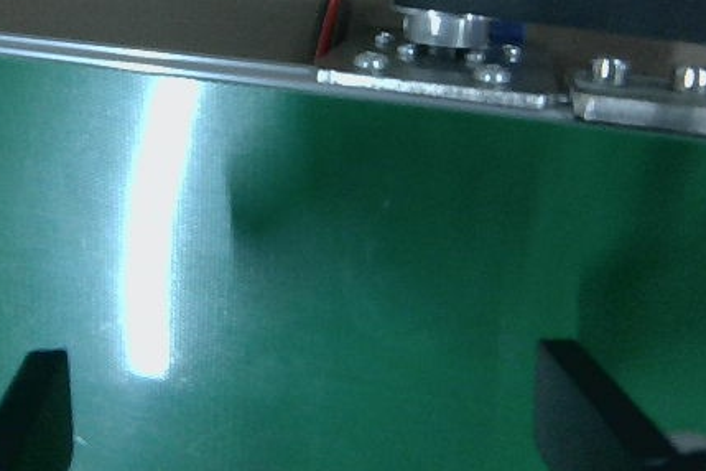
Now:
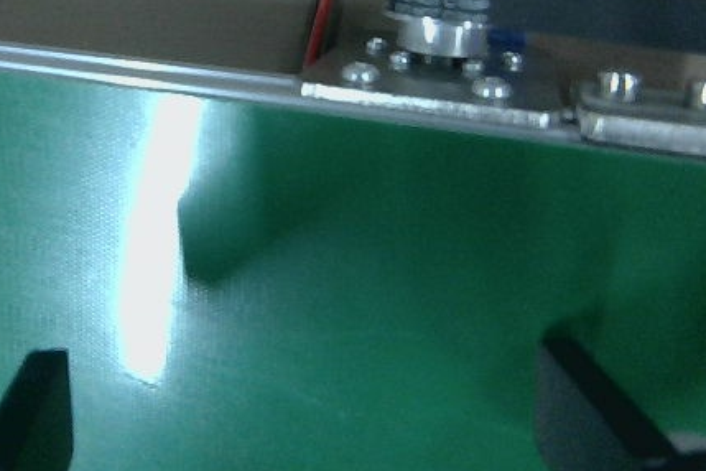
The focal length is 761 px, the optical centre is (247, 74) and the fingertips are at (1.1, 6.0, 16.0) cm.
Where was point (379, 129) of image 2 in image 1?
[388, 111]
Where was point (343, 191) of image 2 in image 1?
[353, 171]
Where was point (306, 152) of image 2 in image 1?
[319, 134]
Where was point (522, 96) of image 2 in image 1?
[520, 81]
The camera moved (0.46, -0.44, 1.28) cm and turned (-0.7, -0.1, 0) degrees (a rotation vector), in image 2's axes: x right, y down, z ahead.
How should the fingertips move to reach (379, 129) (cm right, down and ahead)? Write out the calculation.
Same point in image 1: (388, 111)
Lens distortion: small
With the camera's turn undone = (388, 111) rotated by (0.7, 0.1, 0) degrees = (389, 102)
Parallax in y = 102 - 129 = -27 px
Pixels from centre = 102 - 74 = 28 px
Depth = (focal length × move down - pixels from centre × move ahead) / parallax = (761 × (-0.44) - 28 × 1.28) / (-27) = (-334.84 - 35.84) / (-27) = -370.68 / (-27) = 13.7 cm
Right of the camera = (x - centre x) × depth / focal length = (379 - 247) × 13.7 / 761 = 2.4 cm
Down from the camera = (y - centre y) × depth / focal length = (129 - 74) × 13.7 / 761 = 1.0 cm
From the fingertips = (right, down, depth) - fingertips = (2.4, 1.0, 13.7) - (1.1, 6.0, 16.0) = (1.3, -5.0, -2.3) cm
Would closing now pinch that exact spot? no
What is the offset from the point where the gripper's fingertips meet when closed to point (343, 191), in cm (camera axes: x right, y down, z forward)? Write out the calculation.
Same point in image 1: (353, 171)
Lens distortion: small
With the camera's turn undone = (353, 171) rotated by (0.7, 0.1, 0) degrees = (354, 162)
Parallax in y = 162 - 191 = -29 px
Pixels from centre = 162 - 74 = 88 px
Depth = (focal length × move down - pixels from centre × move ahead) / parallax = (761 × (-0.44) - 88 × 1.28) / (-29) = (-334.84 - 112.64) / (-29) = -447.48 / (-29) = 15.4 cm
Right of the camera = (x - centre x) × depth / focal length = (343 - 247) × 15.4 / 761 = 1.9 cm
Down from the camera = (y - centre y) × depth / focal length = (191 - 74) × 15.4 / 761 = 2.4 cm
From the fingertips = (right, down, depth) - fingertips = (1.9, 2.4, 15.4) - (1.1, 6.0, 16.0) = (0.8, -3.6, -0.6) cm
Would closing now pinch that exact spot? no
